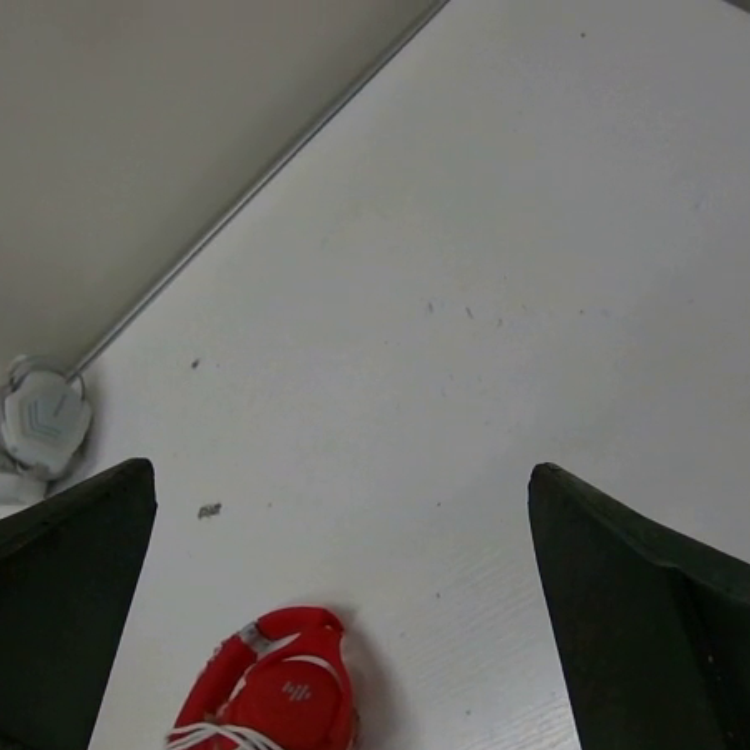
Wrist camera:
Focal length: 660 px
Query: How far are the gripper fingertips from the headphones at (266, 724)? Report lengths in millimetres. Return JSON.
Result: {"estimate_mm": 284}
